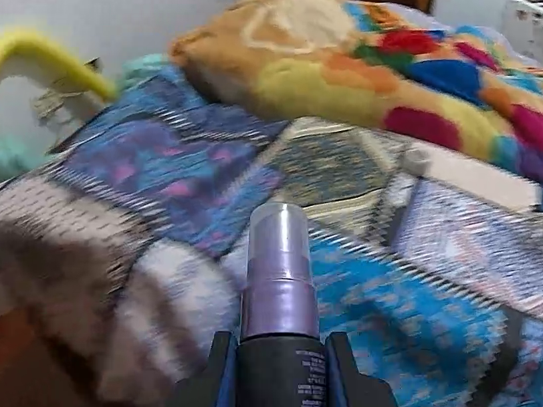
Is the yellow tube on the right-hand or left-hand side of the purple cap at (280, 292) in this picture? Left
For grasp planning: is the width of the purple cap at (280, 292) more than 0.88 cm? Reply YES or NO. YES
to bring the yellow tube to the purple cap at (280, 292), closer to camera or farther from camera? Closer
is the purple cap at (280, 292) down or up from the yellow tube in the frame Down
